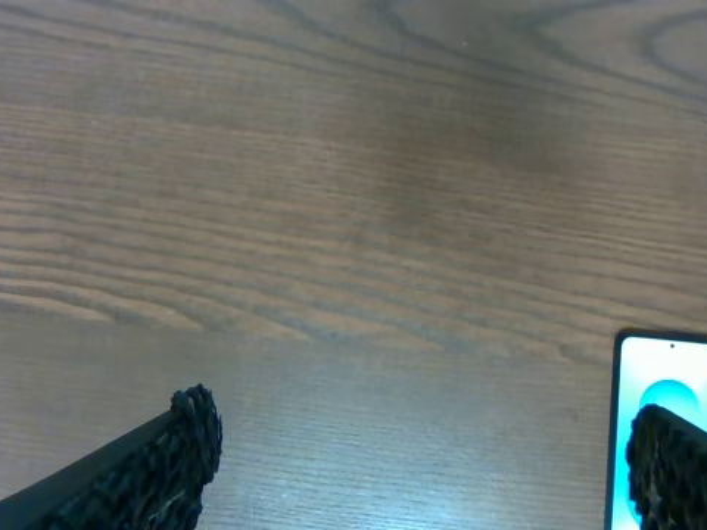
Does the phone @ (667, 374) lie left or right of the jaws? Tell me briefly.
Right.
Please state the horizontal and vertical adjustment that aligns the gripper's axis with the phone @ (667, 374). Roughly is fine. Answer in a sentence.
You'd move 166 mm right and 138 mm down.
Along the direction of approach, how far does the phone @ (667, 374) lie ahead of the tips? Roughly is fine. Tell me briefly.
Around 189 mm forward.
